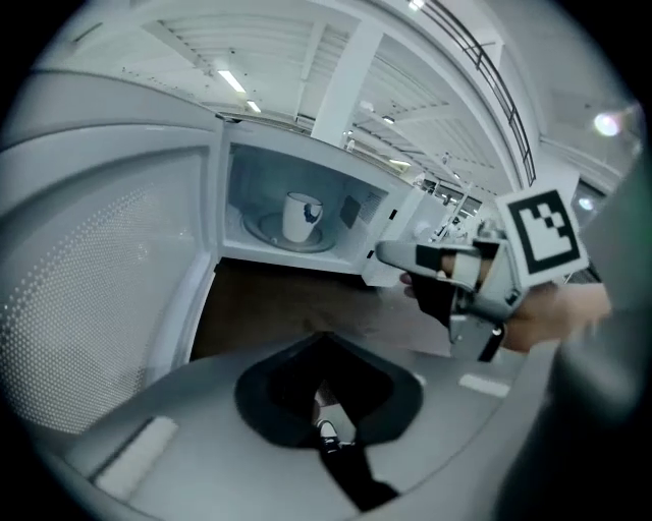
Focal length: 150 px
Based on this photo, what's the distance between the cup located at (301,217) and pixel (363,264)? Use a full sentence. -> The vector from the cup located at (301,217) to pixel (363,264) has a length of 171 mm.
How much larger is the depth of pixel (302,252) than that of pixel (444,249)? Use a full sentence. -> Subtracting the depth of pixel (444,249) from that of pixel (302,252) gives 187 mm.
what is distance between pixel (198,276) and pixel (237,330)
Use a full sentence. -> As the crow flies, pixel (198,276) to pixel (237,330) is 91 mm.
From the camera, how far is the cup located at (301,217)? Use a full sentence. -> The z-distance from the camera to the cup located at (301,217) is 280 mm.
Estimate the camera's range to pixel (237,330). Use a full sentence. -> In camera coordinates, pixel (237,330) has a depth of 179 mm.
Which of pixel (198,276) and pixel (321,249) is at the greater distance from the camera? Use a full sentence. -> Between pixel (321,249) and pixel (198,276), the one that lies farther from the camera is pixel (321,249).
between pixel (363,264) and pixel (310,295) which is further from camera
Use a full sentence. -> Between pixel (363,264) and pixel (310,295), the more distant from the lens is pixel (363,264).
